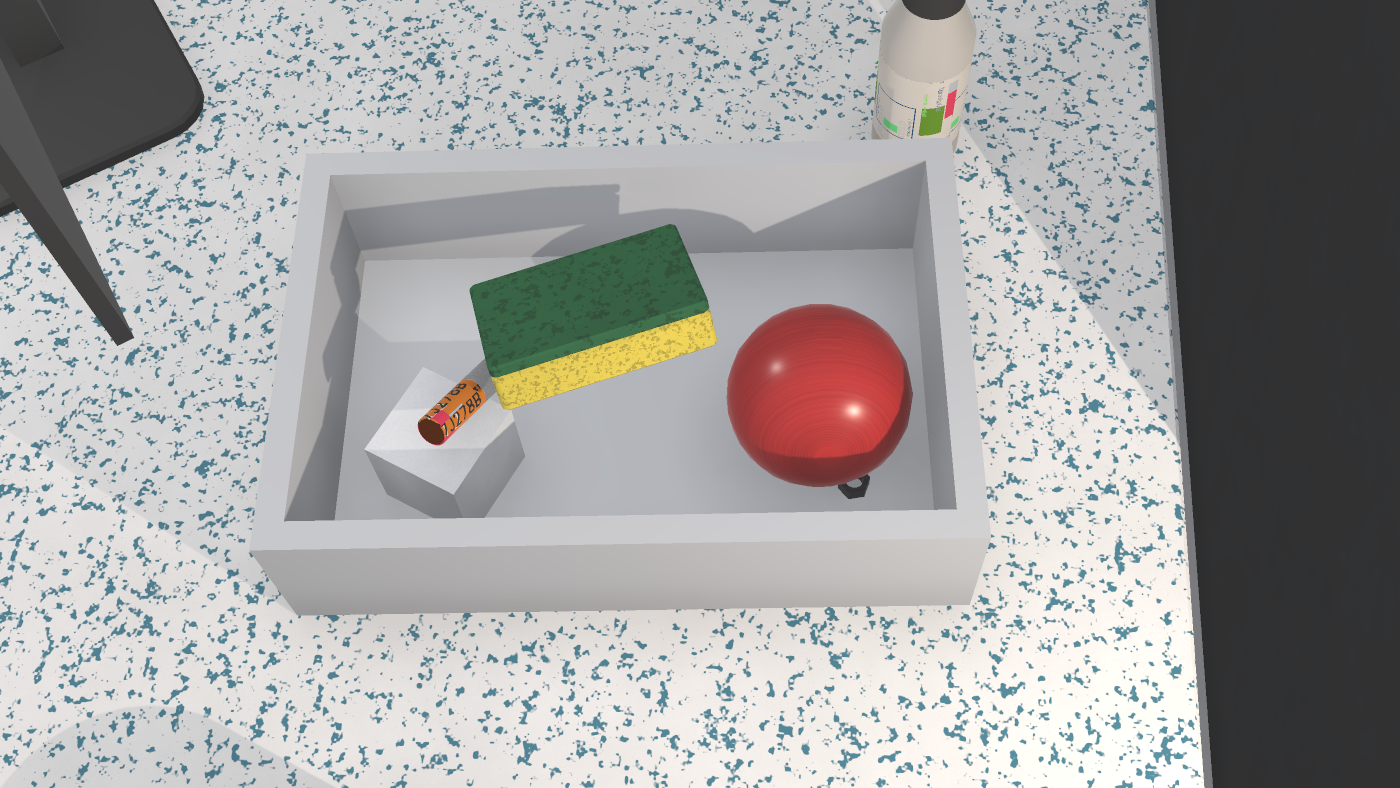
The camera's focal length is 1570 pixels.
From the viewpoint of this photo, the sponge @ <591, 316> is 0.667 meters away.
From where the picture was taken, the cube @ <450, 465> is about 0.682 meters away.
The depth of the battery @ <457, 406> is 0.673 meters.
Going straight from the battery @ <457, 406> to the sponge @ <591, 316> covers 0.070 meters.
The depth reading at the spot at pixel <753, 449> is 0.683 meters.
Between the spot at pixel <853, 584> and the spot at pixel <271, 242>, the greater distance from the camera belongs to the spot at pixel <271, 242>.
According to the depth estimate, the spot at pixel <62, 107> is 0.836 meters from the camera.
